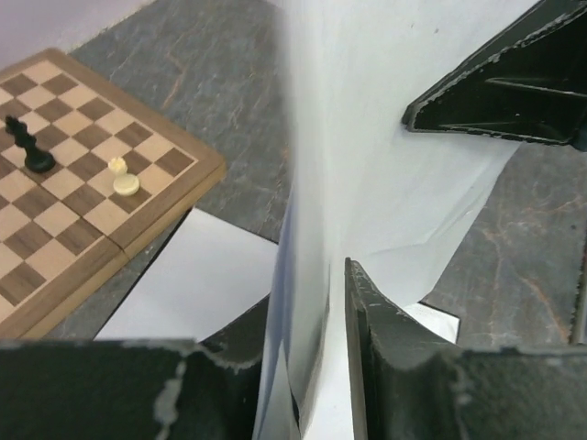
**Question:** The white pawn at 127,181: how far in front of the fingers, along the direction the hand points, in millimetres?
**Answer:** 201 mm or so.

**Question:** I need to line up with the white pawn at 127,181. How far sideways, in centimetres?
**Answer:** It comes to 20.0 cm left.

